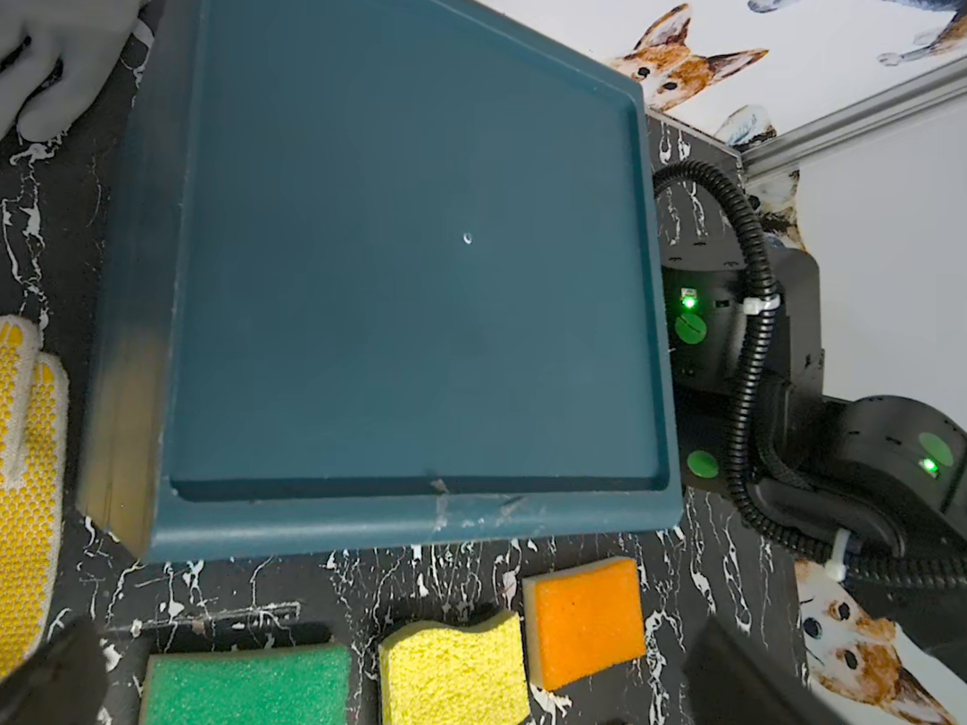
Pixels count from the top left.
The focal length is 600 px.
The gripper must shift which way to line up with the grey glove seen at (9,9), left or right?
For the grey glove seen at (9,9), it's left.
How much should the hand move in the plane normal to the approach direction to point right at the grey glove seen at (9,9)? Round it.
Aligning the claw with the grey glove seen at (9,9) in gripper coordinates takes 8 inches to the left and 3 inches up.
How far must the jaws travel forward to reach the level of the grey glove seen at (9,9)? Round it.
The grey glove seen at (9,9) is 12 inches ahead.
